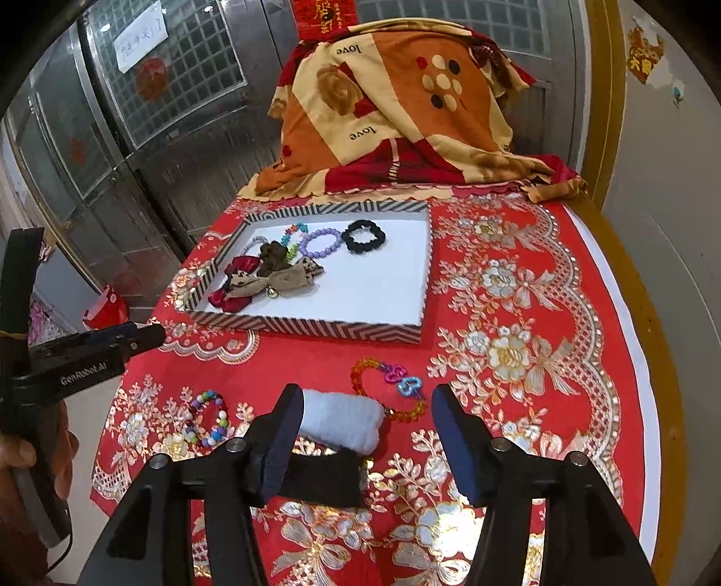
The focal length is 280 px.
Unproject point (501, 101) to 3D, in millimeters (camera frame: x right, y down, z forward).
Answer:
(349, -555, 475)

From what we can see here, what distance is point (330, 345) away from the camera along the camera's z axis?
0.310m

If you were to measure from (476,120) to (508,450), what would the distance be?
64.4cm

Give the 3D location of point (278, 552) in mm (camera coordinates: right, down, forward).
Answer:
(-79, 216, 183)

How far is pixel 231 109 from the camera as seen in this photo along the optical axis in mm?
609

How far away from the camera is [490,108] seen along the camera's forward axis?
0.448m

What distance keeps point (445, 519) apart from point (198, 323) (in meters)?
0.408

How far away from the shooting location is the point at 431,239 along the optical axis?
13.20 inches

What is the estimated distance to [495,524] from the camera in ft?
0.151

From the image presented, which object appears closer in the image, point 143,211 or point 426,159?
point 426,159

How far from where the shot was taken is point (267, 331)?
0.338 meters

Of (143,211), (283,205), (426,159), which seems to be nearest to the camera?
(426,159)

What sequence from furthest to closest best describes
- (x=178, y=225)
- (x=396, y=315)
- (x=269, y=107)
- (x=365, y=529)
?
1. (x=178, y=225)
2. (x=269, y=107)
3. (x=396, y=315)
4. (x=365, y=529)

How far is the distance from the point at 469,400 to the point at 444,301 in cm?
12.3

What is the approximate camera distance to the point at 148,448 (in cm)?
26.1

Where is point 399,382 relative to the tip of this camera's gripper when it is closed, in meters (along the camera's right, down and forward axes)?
(0.034, 0.025, 0.141)

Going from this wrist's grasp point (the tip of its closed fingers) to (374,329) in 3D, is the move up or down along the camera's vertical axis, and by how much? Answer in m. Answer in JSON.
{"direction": "up", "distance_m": 0.027}

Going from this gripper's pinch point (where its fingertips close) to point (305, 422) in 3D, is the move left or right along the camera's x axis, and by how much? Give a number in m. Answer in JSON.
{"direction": "left", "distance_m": 0.051}

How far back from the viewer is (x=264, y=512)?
0.686 feet

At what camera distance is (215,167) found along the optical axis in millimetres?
805

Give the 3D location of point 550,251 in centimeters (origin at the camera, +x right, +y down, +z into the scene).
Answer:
(27.7, -10.2, 33.6)

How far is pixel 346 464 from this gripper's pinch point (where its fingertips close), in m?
0.110

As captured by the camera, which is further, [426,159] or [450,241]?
[426,159]

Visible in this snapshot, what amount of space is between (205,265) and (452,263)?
439mm

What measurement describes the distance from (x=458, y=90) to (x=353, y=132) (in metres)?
0.256

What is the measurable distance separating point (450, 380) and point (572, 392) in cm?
13.7

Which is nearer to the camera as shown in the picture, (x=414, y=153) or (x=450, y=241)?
(x=450, y=241)
